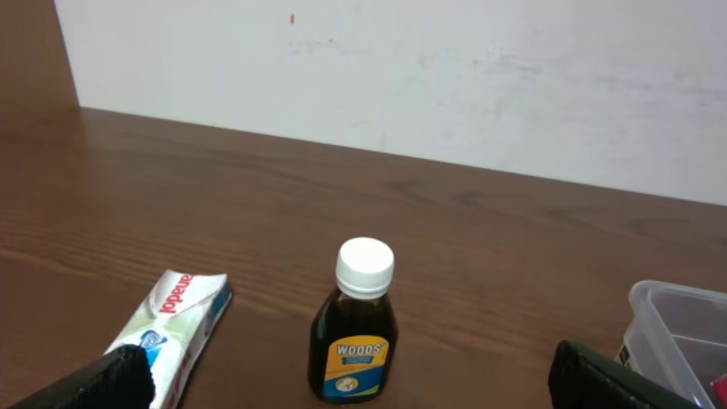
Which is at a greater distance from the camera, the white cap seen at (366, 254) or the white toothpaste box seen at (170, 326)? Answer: The white toothpaste box
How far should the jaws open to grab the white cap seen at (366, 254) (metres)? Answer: 0.029 m
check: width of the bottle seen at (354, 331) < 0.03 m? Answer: No
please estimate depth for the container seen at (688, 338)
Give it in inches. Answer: 9.8 in
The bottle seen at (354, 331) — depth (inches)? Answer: 9.1 in
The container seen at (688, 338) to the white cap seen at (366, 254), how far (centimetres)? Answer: 20.3 cm
